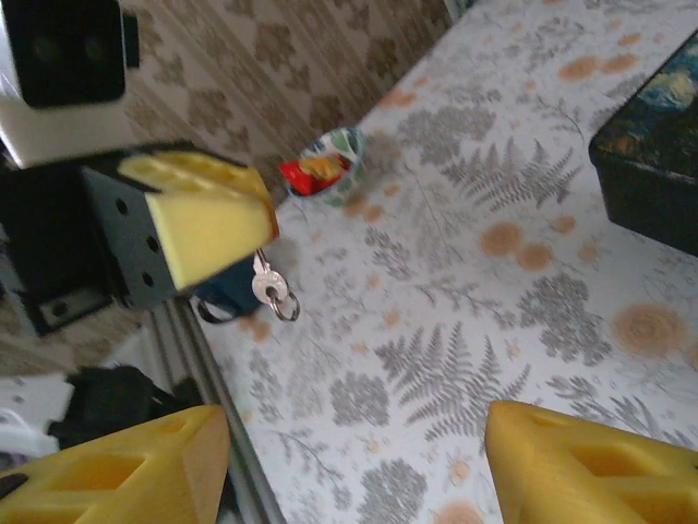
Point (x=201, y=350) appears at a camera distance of 58.1 centimetres.
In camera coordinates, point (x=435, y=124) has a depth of 57.2 centimetres.
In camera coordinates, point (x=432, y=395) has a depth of 36.0 centimetres.
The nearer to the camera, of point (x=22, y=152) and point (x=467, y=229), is point (x=22, y=152).
